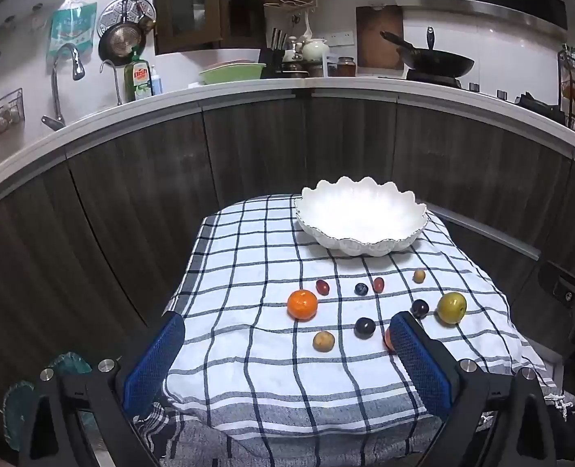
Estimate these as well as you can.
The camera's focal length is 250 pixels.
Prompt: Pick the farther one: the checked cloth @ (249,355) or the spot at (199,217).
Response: The spot at (199,217)

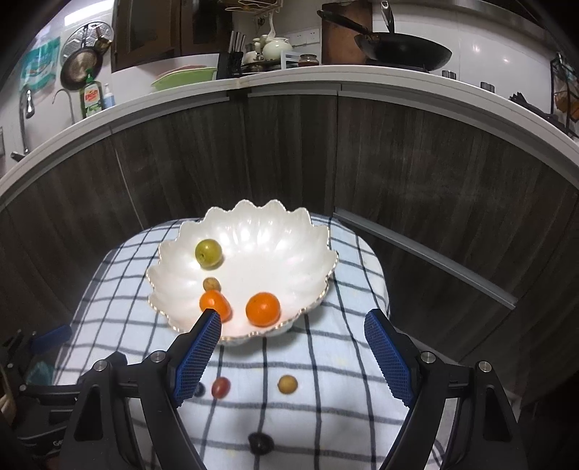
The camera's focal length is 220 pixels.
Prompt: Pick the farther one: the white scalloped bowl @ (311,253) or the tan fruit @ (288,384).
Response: The white scalloped bowl

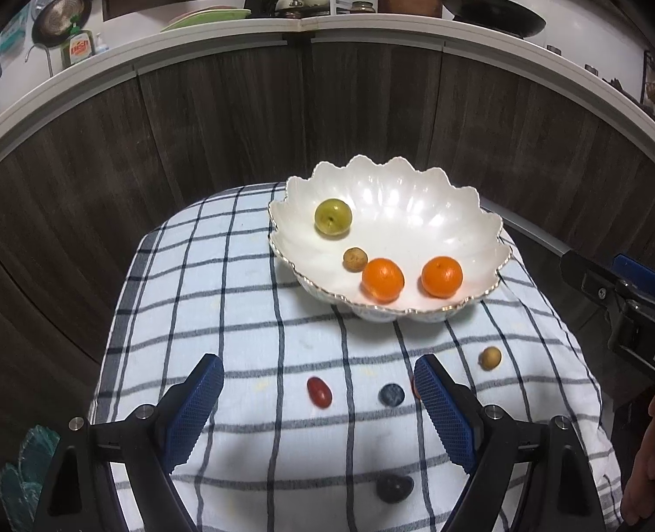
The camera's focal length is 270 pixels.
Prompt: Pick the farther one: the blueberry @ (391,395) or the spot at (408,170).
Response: The spot at (408,170)

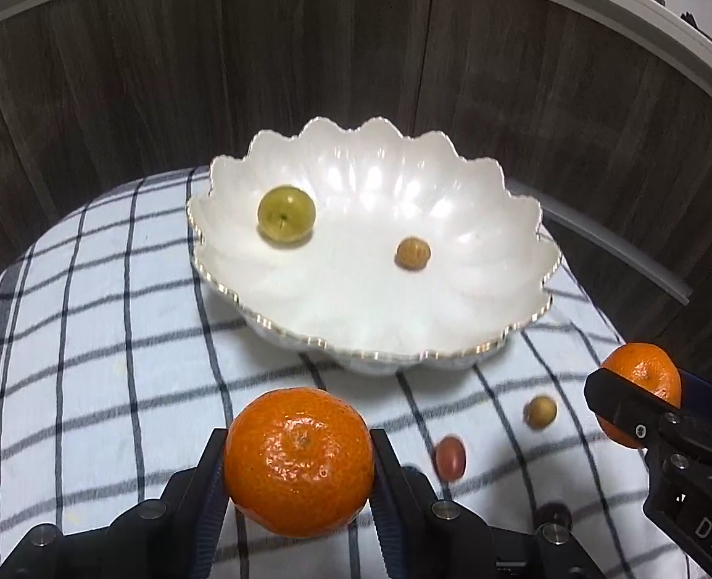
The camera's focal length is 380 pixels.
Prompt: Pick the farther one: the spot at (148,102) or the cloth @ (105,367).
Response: The spot at (148,102)

